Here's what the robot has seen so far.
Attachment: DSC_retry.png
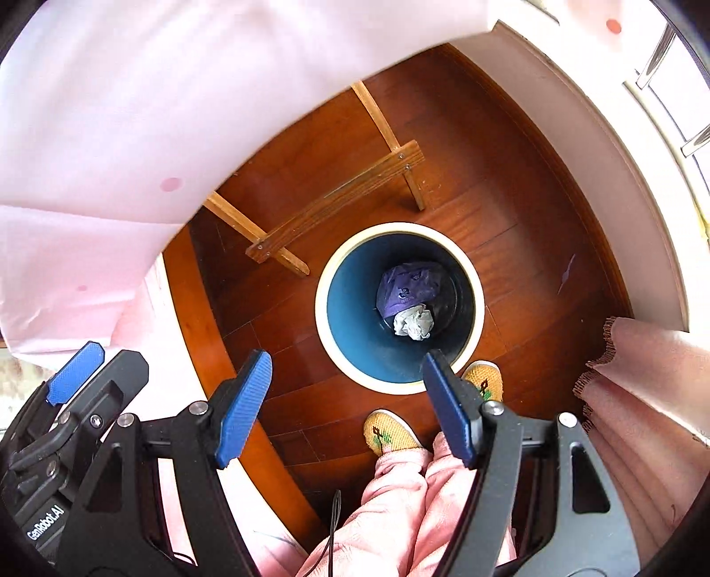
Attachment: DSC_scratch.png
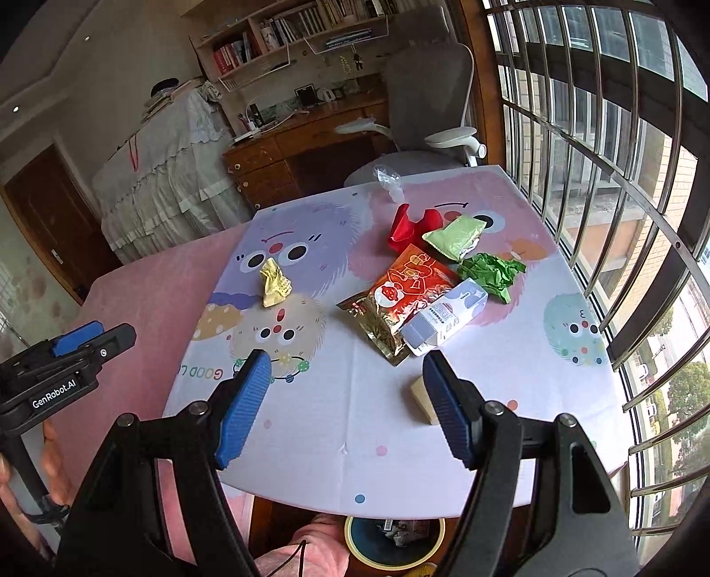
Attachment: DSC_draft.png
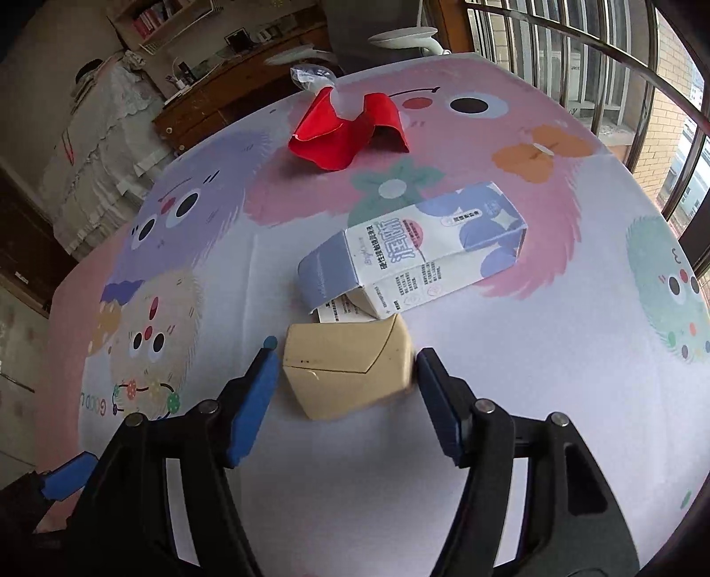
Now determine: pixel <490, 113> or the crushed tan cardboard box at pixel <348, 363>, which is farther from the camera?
pixel <490, 113>
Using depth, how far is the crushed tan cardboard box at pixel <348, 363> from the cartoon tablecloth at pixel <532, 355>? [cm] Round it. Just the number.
9
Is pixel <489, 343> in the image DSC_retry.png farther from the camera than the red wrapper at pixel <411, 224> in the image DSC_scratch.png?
Yes
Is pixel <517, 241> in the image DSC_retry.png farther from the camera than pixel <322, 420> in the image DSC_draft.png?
Yes
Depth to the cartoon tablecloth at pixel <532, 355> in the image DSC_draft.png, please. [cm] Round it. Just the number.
11
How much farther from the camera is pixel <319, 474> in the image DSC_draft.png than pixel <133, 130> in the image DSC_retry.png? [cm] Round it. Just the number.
4
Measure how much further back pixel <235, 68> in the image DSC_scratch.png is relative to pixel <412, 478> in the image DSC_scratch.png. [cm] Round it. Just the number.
103
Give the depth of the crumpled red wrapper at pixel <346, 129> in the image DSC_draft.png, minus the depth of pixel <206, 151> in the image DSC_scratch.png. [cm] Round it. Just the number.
-123
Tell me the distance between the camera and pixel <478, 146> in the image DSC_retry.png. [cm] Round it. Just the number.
57
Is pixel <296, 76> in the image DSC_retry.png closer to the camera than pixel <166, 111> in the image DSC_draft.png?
Yes
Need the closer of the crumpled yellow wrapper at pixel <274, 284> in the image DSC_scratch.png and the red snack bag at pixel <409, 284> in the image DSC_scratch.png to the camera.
red snack bag
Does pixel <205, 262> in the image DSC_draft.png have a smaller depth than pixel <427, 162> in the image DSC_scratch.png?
Yes
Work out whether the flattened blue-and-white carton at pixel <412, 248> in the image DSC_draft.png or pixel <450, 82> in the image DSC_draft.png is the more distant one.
pixel <450, 82> in the image DSC_draft.png
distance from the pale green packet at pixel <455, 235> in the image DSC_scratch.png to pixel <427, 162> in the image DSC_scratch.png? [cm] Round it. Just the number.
82
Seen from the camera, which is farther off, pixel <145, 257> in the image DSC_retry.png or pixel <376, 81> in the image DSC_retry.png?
pixel <376, 81> in the image DSC_retry.png
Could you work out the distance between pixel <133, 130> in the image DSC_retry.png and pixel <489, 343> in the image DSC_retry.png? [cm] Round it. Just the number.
68
